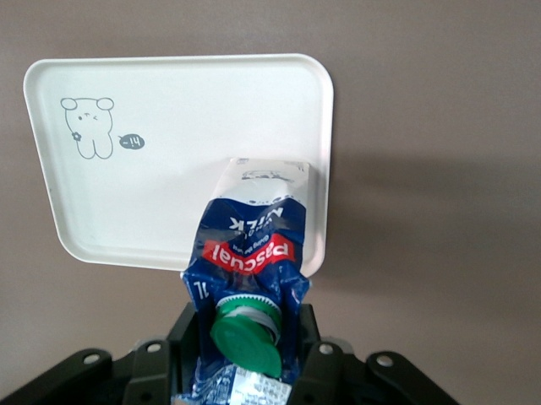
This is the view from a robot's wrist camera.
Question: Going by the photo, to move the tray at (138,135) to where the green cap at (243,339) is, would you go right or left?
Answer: Right.

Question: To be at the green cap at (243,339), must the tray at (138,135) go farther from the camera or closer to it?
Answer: Closer.

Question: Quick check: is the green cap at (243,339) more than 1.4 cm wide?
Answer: Yes.

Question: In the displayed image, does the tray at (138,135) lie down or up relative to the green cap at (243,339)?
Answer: Up.

